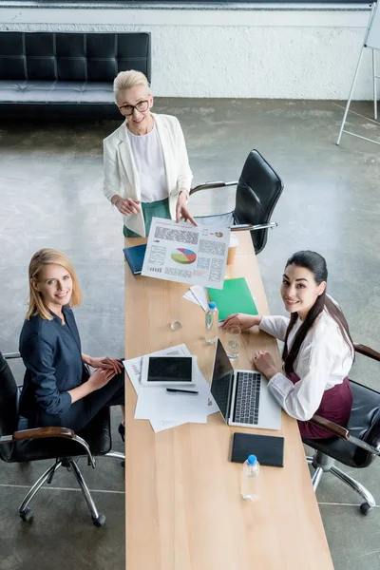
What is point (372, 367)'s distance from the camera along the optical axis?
3660 mm

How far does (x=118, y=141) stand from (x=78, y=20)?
13.2ft

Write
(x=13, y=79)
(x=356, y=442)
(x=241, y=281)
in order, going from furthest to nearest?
(x=13, y=79) → (x=241, y=281) → (x=356, y=442)

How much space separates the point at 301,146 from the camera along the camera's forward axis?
6000mm

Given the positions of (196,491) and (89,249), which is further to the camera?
(89,249)

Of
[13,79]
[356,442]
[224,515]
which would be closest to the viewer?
[224,515]

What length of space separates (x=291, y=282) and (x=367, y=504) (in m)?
1.32

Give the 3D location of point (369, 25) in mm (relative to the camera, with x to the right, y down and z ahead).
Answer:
(1758, -2550, 5539)

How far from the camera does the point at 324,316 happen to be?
241cm

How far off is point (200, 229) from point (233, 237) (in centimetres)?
21

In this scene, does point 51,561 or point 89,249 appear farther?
point 89,249

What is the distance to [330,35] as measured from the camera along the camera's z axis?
6.50 meters

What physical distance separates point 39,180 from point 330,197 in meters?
2.77

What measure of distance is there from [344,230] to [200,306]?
2.41 meters

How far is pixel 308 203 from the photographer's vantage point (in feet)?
17.0

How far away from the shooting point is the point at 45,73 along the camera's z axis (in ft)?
20.7

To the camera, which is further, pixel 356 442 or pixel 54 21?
pixel 54 21

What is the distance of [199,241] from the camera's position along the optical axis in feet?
9.87

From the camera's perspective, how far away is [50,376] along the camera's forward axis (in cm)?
247

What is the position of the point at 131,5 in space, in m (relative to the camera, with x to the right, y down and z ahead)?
(-0.66, -3.14, 6.34)

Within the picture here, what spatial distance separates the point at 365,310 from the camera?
4098 mm

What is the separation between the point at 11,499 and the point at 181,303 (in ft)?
4.47

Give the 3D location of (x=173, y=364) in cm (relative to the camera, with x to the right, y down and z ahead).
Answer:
(-8, 36, 257)
